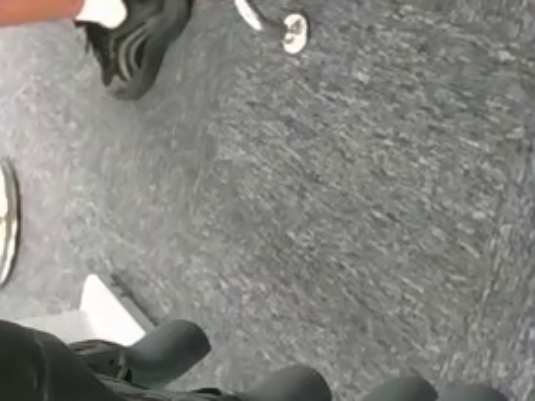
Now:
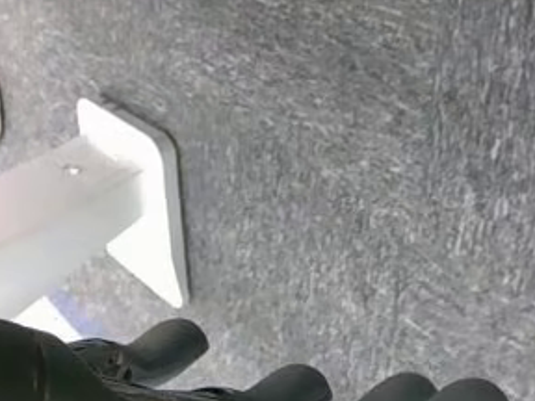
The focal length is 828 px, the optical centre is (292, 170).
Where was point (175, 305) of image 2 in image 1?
out of view
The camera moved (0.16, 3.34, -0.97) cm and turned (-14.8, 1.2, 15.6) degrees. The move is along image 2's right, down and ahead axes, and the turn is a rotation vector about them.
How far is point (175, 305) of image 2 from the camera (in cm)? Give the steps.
Same point in image 1: out of view, so can't triangulate
Depth ≈ 157.6 cm
